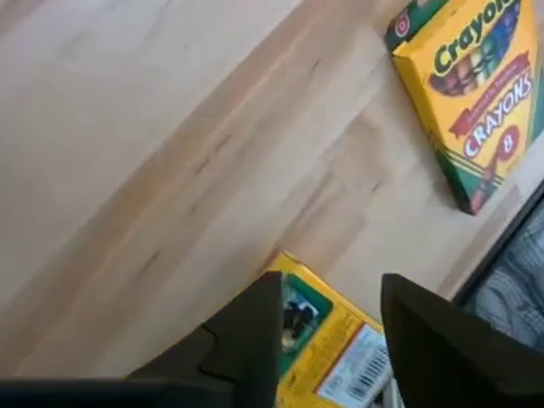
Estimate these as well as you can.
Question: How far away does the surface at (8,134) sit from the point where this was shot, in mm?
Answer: 104 mm

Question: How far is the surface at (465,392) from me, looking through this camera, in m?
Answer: 0.063 m

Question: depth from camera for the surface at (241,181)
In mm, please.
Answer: 142 mm

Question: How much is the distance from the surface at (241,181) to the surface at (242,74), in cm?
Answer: 3.4 cm

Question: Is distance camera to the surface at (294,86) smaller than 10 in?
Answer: yep

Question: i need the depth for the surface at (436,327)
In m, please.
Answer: 0.074 m

